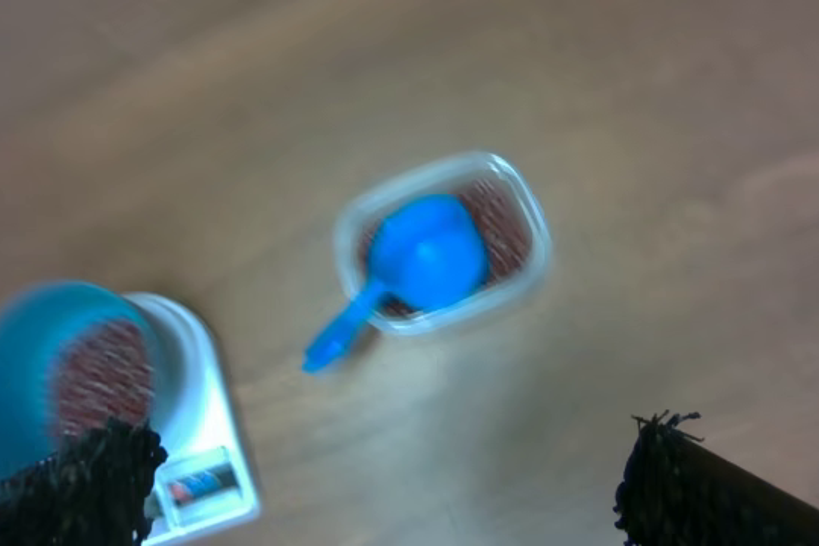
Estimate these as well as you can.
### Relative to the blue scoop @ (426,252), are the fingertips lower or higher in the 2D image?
lower

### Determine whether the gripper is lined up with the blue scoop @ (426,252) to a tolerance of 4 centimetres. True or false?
false

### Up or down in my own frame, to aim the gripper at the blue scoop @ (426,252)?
down

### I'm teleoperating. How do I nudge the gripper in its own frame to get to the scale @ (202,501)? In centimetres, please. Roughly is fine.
left 17, down 29, forward 23

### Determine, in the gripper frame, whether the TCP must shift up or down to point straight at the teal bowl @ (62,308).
down

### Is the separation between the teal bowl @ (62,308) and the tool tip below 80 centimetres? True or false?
true

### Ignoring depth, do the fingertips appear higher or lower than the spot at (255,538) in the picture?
higher

